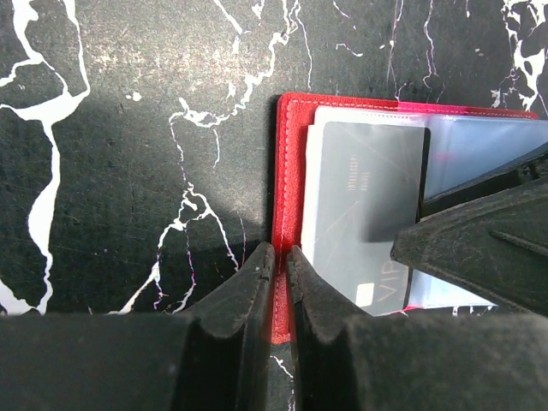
> Along the approach vector, what's the offset from the TCP to the red cover located at (297,106)?
a: 3.6 cm
b: 2.4 cm
c: 5.4 cm
a
> What's the sideways correction so the jaws line up with the red cover located at (297,106)?
0.7 cm to the right
